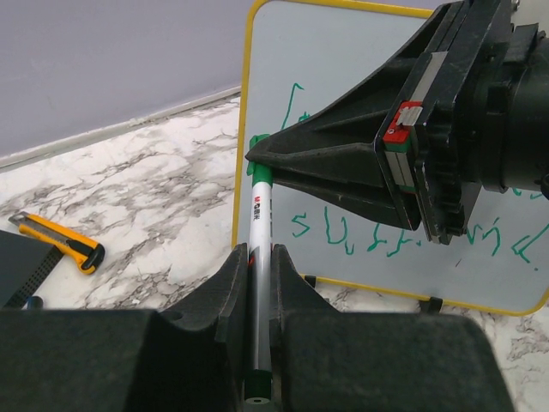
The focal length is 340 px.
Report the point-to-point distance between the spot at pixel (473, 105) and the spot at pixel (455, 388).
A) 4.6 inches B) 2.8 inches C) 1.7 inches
A
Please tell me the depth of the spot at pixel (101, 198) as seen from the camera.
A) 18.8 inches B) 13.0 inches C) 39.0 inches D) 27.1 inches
A
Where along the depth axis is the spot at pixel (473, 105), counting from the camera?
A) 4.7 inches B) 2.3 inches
A
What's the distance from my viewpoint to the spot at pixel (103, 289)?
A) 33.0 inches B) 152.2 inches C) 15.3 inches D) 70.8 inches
C
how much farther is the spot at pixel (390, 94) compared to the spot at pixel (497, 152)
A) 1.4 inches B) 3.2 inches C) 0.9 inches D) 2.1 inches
A
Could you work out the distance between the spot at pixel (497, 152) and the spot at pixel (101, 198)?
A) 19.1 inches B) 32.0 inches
A
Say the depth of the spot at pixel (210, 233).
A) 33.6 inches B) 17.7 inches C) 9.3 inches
B
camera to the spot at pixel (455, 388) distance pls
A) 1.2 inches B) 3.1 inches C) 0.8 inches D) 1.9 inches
A
